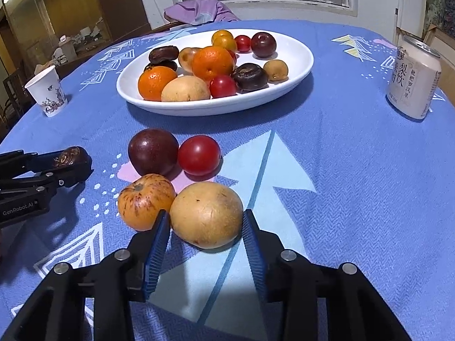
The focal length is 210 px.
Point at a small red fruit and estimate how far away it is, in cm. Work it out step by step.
Location: (198, 151)
Edge pixels: (184, 170), (214, 140)
Size in the image = sqrt((214 - 184)^2 + (170 - 140)^2) = 42 px
Physical size ≈ 3.1 cm
Distance = focal length * physical size / size in the image = 210 * 3.1 / 42 = 15.5 cm
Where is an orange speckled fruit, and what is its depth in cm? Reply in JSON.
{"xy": [145, 202], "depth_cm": 12.4}
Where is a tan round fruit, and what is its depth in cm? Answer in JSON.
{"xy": [206, 214], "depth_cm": 11.0}
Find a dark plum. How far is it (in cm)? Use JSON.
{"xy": [153, 151], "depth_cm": 14.8}
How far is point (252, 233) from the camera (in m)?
0.094
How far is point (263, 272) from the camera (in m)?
0.070
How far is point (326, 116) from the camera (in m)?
0.186
